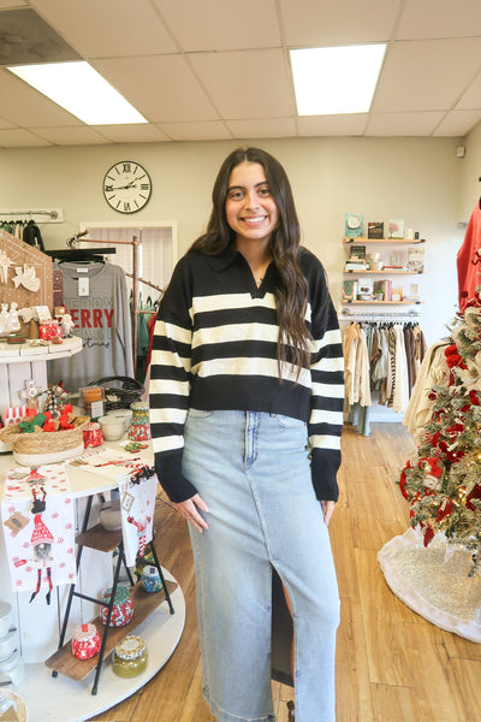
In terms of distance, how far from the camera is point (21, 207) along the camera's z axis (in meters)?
5.12

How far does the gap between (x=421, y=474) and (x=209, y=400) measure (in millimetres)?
1295

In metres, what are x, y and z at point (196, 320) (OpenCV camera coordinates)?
(-0.11, -0.10, 1.21)

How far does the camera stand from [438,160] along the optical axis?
14.8 ft

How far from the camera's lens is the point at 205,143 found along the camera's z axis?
472cm

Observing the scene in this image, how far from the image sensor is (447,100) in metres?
3.55

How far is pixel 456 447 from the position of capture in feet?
6.10

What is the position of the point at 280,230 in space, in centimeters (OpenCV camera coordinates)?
(10, -33, 122)

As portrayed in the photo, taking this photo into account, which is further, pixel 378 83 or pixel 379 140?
pixel 379 140

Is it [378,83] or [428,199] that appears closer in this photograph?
[378,83]

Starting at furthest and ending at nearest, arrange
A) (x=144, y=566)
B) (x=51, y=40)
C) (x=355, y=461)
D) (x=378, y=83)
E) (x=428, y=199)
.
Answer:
(x=428, y=199), (x=355, y=461), (x=378, y=83), (x=51, y=40), (x=144, y=566)

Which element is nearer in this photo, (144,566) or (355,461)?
(144,566)

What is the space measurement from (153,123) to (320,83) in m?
1.57

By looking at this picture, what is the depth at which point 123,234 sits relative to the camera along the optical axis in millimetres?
5176

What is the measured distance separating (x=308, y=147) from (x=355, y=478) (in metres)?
3.13

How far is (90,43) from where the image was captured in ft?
9.16

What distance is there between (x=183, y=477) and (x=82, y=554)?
842 millimetres

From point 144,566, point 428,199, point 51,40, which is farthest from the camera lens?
point 428,199

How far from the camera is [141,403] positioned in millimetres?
1964

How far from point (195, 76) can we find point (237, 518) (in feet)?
10.1

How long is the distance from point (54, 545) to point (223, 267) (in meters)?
0.99

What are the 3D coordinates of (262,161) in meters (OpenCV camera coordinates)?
(0.06, -0.49, 1.18)

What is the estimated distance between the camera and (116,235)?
519cm
